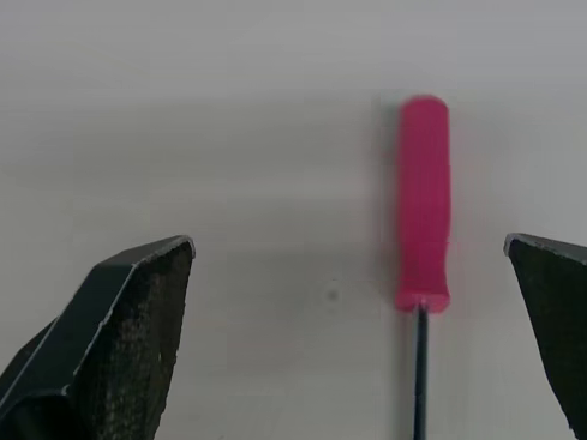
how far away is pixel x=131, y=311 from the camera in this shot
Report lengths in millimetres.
68 millimetres.

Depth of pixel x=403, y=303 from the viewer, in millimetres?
159 millimetres.

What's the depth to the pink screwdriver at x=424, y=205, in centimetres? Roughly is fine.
17 centimetres.

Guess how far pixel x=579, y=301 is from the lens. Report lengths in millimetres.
73 millimetres.

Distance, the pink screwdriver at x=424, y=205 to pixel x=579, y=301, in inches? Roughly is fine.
4 inches.

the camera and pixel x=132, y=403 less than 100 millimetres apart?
Yes.

